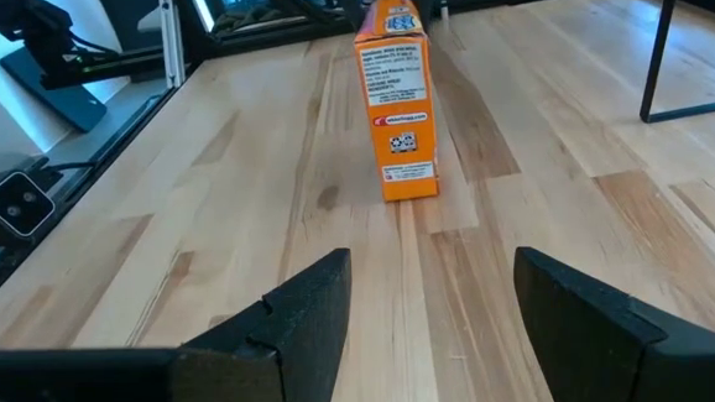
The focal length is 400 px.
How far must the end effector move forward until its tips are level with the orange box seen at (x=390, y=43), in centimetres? Approx. 15.0 cm.
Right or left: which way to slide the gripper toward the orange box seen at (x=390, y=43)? Pretty sure it's left.
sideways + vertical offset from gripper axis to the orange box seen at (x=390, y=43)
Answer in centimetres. Shift 1.7 cm to the left and 5.6 cm up.
